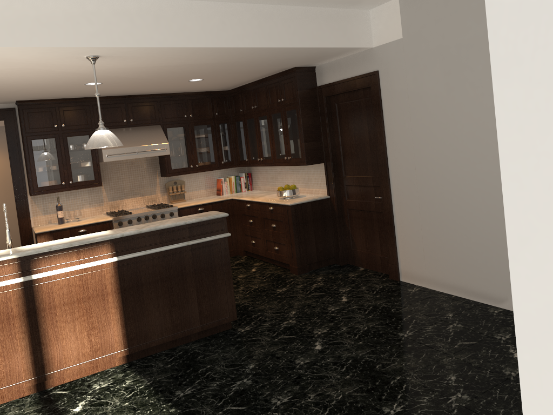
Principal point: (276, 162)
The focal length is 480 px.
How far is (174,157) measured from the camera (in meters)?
7.25

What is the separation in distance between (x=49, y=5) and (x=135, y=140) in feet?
10.8

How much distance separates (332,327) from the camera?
167 inches

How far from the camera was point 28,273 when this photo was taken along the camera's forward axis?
3.56 metres

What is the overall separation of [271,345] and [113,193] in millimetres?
4019

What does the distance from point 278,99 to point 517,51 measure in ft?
19.6

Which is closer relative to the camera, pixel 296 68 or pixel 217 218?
pixel 217 218

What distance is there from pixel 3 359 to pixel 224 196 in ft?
14.3

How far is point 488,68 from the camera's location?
406cm

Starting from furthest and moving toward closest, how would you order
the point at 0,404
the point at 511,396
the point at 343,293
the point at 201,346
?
1. the point at 343,293
2. the point at 201,346
3. the point at 0,404
4. the point at 511,396

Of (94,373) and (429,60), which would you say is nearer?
(94,373)

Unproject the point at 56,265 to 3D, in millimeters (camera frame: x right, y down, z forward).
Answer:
(-1687, 790, 3655)

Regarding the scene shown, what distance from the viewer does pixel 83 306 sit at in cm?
375

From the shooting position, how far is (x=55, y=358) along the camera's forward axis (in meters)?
3.65

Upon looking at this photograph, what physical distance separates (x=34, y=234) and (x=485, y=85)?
5902mm

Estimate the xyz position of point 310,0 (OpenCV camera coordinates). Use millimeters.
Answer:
(323, -1553, 4569)

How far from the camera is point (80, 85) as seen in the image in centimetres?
554

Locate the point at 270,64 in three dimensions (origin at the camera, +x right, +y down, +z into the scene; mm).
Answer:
(-66, -1145, 5551)

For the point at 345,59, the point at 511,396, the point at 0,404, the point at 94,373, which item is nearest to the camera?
the point at 511,396

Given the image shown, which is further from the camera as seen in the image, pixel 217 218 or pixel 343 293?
pixel 343 293

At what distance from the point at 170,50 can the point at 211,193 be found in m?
3.96

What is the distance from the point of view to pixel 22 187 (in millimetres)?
6460

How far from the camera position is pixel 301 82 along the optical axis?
6054 mm
